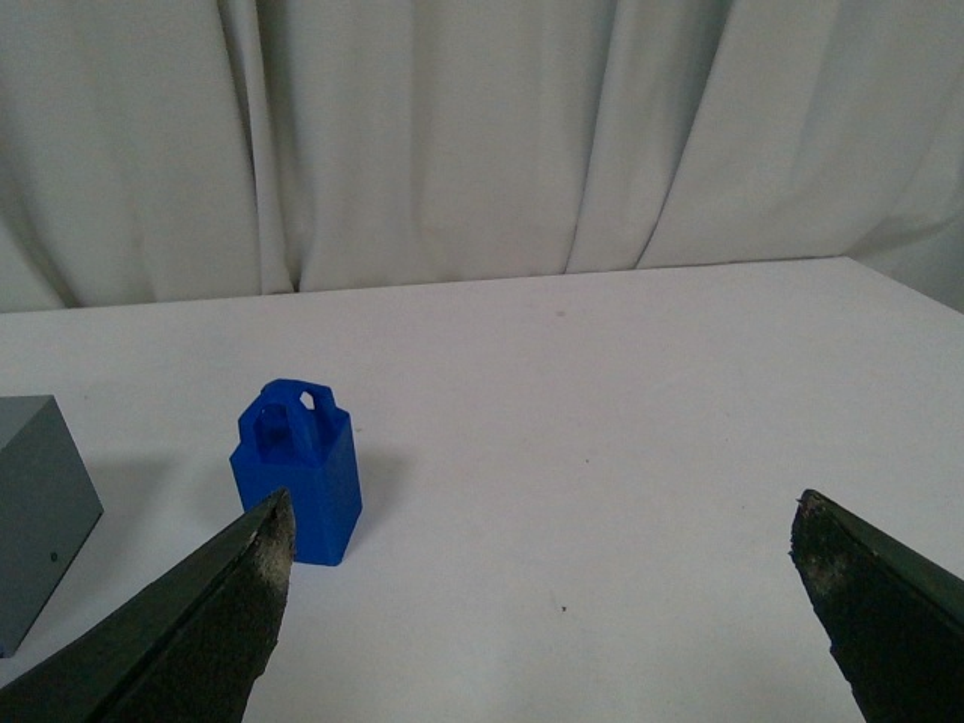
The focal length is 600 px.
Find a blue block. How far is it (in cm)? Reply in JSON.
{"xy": [298, 482], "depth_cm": 28.4}
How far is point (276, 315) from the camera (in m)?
0.56
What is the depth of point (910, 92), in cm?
58.8
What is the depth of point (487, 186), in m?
0.56
